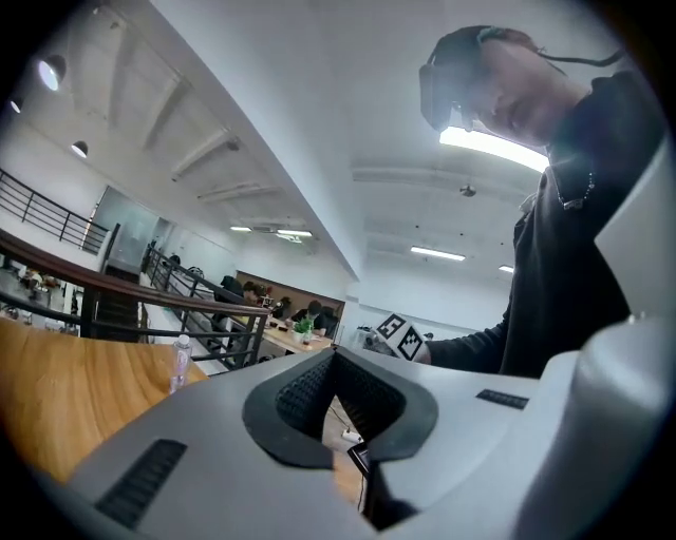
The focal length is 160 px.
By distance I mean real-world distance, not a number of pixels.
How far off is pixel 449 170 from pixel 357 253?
8.155ft

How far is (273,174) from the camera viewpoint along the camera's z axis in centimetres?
123.7

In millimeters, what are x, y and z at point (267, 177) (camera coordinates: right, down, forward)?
(-1529, -2114, 3235)

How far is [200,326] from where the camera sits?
5.341ft

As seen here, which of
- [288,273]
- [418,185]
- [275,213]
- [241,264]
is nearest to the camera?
[418,185]

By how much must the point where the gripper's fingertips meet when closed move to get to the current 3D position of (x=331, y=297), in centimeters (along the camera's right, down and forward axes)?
(-10.4, 83.4, 473.5)

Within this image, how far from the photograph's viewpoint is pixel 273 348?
231.7 centimetres

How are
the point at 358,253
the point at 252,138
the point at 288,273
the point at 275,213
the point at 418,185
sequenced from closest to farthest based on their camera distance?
the point at 252,138 → the point at 418,185 → the point at 358,253 → the point at 275,213 → the point at 288,273

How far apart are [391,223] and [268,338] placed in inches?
132.23

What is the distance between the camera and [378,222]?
11.925 feet

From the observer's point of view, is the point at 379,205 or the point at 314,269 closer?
the point at 379,205

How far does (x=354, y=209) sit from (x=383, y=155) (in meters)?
1.136

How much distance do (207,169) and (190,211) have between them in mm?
2020

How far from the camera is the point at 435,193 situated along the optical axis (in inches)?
93.21

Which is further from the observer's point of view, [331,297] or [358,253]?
[331,297]

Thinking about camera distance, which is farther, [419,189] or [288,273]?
[288,273]

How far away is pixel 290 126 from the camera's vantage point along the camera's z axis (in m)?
1.089

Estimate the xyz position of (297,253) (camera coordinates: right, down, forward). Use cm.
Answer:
(-133.1, -56.1, 566.0)

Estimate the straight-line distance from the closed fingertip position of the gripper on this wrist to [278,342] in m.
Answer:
1.643

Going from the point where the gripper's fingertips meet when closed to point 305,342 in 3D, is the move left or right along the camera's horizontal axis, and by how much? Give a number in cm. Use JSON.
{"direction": "left", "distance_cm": 29.7}

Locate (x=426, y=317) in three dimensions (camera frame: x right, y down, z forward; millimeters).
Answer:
(2413, 1288, 3765)

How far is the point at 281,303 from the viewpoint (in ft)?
16.945

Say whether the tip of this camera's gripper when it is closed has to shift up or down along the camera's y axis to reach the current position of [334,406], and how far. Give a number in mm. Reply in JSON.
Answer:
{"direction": "down", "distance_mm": 1611}

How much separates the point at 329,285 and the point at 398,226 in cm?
268.9

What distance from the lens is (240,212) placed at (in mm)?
5150

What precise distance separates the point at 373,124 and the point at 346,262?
2327 mm

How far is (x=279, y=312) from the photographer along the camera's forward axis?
4961 millimetres
